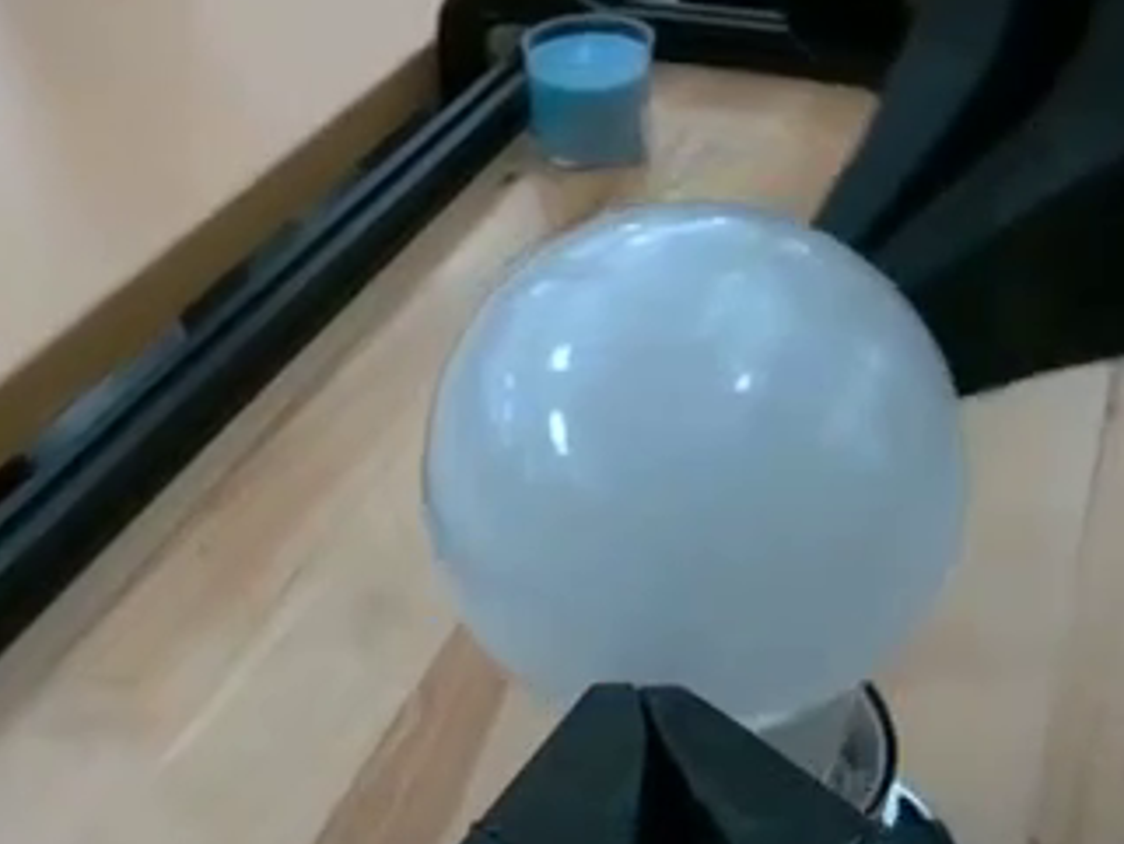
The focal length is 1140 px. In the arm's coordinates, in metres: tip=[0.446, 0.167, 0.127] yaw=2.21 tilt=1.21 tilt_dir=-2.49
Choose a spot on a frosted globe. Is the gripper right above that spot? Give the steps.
Frosted globe: pixel (695, 471)
Going straight down, the gripper lands: below the image
Offset right in the image ≈ 0.007 m
Offset up in the image ≈ 0.020 m
Image right, in the arm's axes = (cos(yaw), sin(yaw)) = (cos(2.21), sin(2.21)) = (-0.597, 0.803)
Image up, in the arm's axes = (-sin(yaw), cos(yaw)) = (-0.803, -0.597)
Move = offset right * image right + offset up * image up = 0.007 * (-0.597, 0.803) + 0.020 * (-0.803, -0.597) = (-0.020, -0.006) m
New position = tip + move = (0.446, 0.167) + (-0.020, -0.006) = (0.426, 0.161) m
Distance to move = sqrt((-0.020)^2 + (-0.006)^2) = 0.021 m
Lined up (within 0.02 m)? 0.021 >= 0.02, so no
